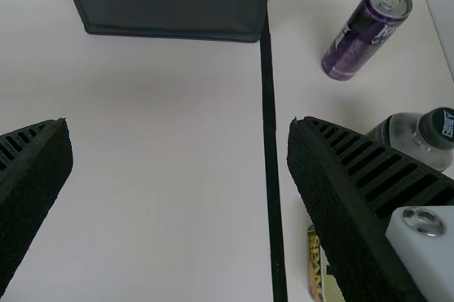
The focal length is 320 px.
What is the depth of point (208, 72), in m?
0.51
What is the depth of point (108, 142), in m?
0.46
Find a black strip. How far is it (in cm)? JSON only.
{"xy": [268, 85], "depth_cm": 50.5}
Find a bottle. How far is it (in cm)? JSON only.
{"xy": [427, 137], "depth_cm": 31.5}
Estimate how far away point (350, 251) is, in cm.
7.0
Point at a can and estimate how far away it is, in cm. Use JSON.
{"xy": [385, 6], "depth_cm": 38.5}
